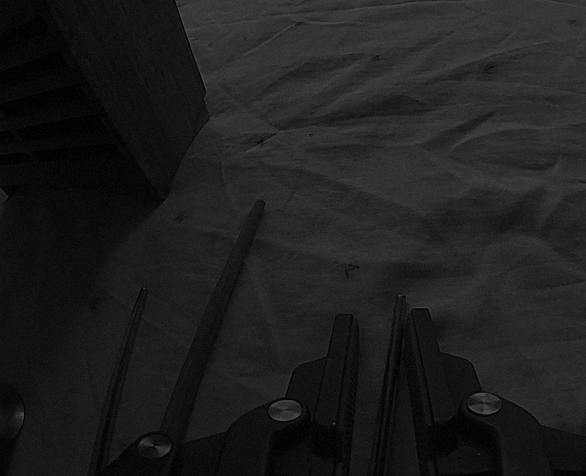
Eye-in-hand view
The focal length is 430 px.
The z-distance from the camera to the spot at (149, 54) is 16.2 cm.
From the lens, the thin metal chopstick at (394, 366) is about 11.9 cm away.
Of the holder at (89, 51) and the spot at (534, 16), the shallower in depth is the holder at (89, 51).
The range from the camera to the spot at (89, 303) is 16.2 cm.
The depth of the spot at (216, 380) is 13.1 cm.
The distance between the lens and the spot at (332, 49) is 22.1 cm.
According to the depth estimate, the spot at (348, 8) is 24.6 cm from the camera.
